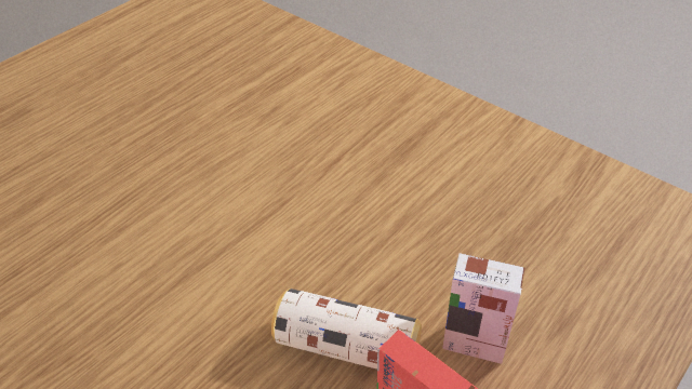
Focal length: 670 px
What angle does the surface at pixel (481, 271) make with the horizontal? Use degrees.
0°

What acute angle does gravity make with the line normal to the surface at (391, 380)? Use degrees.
90°

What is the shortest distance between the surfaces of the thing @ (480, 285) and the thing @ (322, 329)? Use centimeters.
2.2 cm

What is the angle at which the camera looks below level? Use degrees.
45°

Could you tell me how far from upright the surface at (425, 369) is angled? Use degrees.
90°

